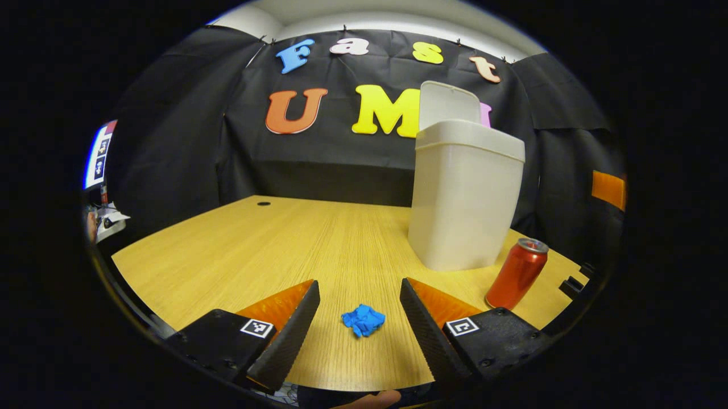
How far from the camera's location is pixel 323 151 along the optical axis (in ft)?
2.23

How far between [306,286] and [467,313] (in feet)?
0.40

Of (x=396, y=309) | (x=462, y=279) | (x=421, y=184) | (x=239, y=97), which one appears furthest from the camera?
(x=239, y=97)

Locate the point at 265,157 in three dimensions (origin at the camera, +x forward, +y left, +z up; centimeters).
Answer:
(67.2, 41.2, 26.1)

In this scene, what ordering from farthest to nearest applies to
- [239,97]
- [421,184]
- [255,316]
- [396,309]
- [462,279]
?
[239,97], [421,184], [462,279], [396,309], [255,316]

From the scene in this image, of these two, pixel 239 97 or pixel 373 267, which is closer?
pixel 373 267

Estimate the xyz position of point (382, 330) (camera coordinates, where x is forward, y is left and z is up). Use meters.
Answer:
(0.151, -0.022, -0.142)

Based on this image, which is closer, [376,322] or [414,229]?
[376,322]

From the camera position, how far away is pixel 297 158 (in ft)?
2.23

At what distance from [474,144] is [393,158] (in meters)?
0.50

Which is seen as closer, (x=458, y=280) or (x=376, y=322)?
(x=376, y=322)

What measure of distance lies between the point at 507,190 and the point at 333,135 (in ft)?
2.12

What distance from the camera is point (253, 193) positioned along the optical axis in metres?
0.71

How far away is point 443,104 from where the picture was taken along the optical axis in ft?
1.12

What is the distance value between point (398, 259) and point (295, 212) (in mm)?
368

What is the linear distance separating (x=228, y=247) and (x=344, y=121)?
2.171 ft

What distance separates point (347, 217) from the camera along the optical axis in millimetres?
531

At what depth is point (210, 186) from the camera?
2.087 ft

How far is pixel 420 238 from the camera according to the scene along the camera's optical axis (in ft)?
1.06

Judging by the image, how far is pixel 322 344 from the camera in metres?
0.12

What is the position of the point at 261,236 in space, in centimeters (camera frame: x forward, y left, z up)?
(34.1, 21.2, -6.2)

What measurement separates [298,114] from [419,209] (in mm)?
685

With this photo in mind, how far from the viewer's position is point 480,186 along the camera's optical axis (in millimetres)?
224
